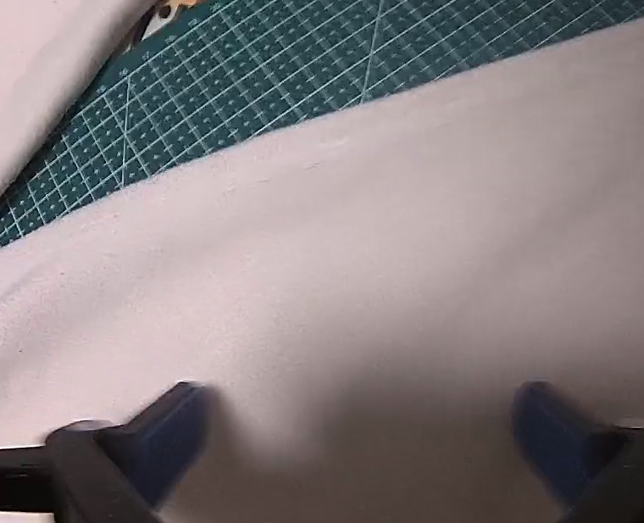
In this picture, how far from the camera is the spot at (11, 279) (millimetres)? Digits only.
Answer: 182
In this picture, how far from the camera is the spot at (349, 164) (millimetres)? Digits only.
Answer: 170
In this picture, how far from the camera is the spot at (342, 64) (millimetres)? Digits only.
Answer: 188
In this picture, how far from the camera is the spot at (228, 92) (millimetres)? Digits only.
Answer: 193
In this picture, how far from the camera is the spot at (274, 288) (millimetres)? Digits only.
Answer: 166
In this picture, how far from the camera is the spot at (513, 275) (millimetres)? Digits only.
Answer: 154
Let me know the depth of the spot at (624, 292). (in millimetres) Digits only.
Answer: 147
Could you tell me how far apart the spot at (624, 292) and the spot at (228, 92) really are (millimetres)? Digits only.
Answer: 132
